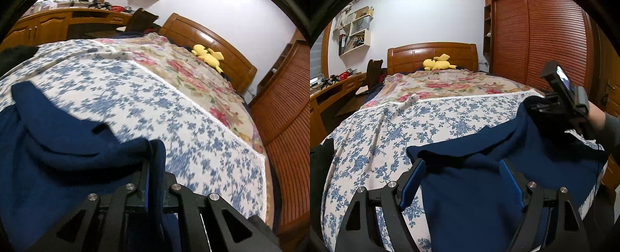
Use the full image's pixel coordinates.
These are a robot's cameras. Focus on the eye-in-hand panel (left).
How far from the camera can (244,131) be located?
63.7 cm

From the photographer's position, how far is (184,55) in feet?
4.06

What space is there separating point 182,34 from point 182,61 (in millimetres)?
602

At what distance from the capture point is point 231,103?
3.141ft

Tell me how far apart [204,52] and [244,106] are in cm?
81.7

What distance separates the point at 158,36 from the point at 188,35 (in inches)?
16.23

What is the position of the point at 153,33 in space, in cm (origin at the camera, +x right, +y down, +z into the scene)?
(-2.6, -122.6, 129.1)

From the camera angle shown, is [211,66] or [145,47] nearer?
[145,47]

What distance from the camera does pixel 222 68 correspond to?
134.6 centimetres

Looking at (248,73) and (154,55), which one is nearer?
(154,55)

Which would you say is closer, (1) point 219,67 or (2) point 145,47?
(2) point 145,47

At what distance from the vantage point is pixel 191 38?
4.298 feet

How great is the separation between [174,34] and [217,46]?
601mm

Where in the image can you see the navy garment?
(55, 155)

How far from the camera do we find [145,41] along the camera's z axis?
1.13 m

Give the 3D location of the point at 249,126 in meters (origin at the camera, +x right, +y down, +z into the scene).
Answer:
(0.685, -0.008, 0.703)

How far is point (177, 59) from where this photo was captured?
3.712ft

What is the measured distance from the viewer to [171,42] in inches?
56.12
